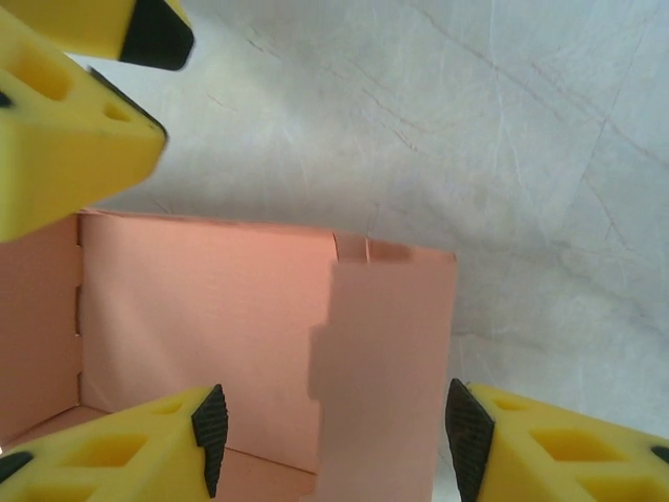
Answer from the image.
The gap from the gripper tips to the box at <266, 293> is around 0.072 m.
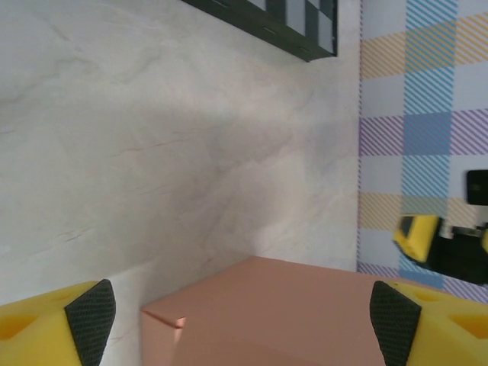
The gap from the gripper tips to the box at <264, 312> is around 0.120 m.
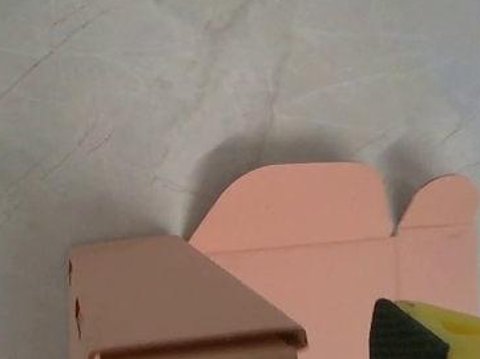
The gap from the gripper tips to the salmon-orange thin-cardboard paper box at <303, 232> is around 0.129 m.
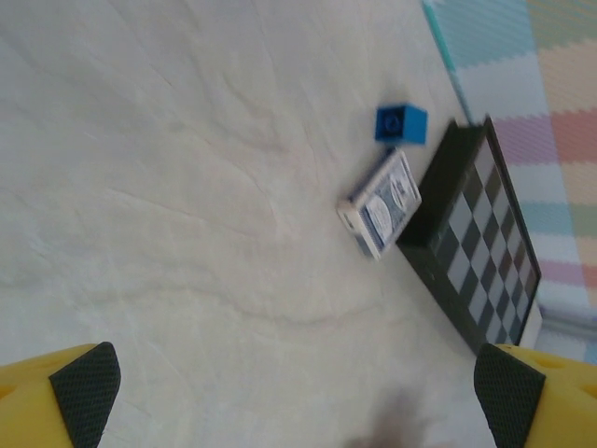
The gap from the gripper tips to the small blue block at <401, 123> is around 0.286 m.
